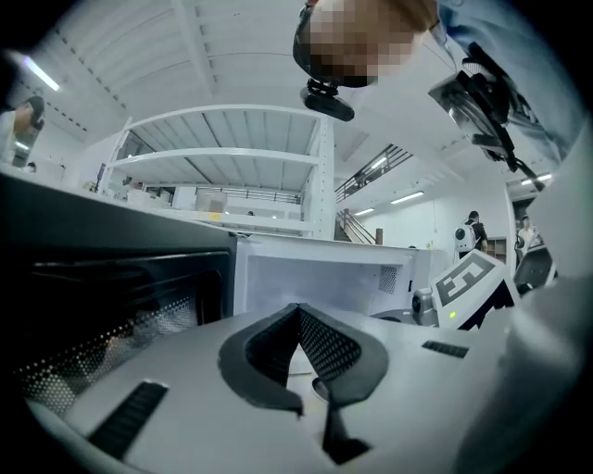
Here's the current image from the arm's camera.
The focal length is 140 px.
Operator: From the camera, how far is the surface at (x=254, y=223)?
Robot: 72.4 cm
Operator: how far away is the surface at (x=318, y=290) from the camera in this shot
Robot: 46.1 cm
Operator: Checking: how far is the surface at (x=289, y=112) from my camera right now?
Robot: 80.1 cm
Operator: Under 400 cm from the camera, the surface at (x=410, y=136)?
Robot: yes
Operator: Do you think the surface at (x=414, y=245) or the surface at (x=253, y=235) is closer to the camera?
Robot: the surface at (x=253, y=235)
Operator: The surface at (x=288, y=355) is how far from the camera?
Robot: 8.0 cm
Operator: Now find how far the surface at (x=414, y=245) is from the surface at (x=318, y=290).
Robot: 417.7 cm
